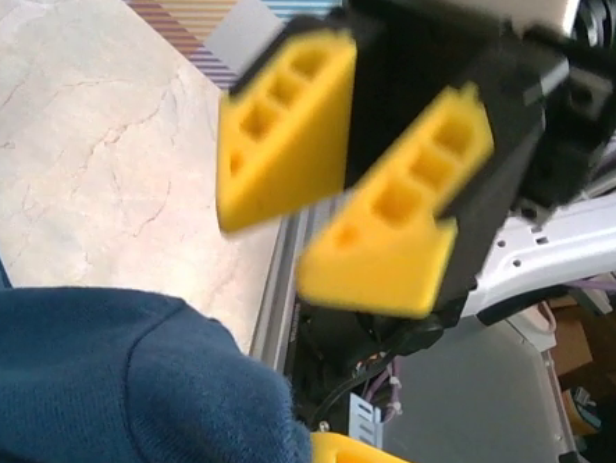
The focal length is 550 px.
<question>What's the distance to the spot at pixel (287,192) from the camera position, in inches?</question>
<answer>6.5 in.</answer>
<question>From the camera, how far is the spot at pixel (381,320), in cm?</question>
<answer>40.4 cm.</answer>
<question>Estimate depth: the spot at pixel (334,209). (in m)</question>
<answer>0.642 m.</answer>
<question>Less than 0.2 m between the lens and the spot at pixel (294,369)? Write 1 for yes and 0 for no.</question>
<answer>0</answer>
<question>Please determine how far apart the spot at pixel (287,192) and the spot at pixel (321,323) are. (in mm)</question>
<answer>304 mm.</answer>
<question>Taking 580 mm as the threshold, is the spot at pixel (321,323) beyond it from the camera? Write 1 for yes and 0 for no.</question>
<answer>0</answer>
